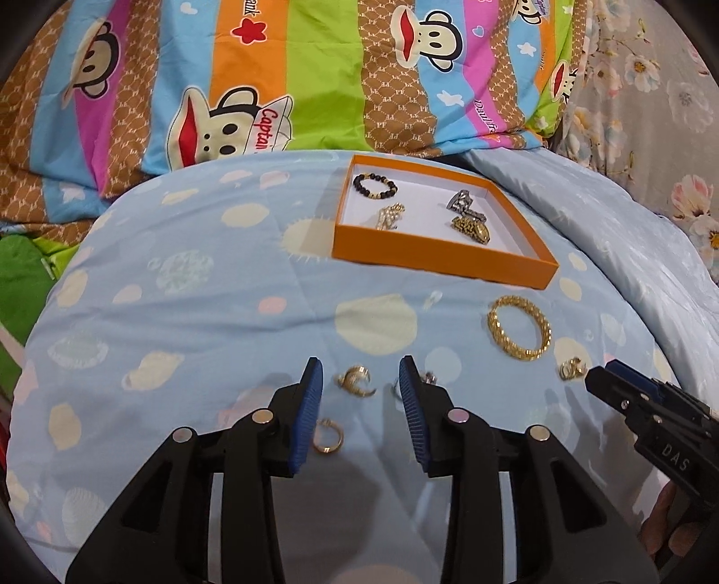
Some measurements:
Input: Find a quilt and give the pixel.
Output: (180, 315)
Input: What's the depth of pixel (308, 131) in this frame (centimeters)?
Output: 41.9 centimeters
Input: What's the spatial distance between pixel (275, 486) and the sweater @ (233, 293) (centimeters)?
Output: I can't see the sweater here.
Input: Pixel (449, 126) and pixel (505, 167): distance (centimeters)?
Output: 15.2 centimeters
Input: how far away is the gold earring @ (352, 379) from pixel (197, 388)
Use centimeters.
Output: 8.8 centimeters
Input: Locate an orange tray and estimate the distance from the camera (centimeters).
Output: (432, 258), 21.2 centimeters
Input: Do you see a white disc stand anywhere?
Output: no
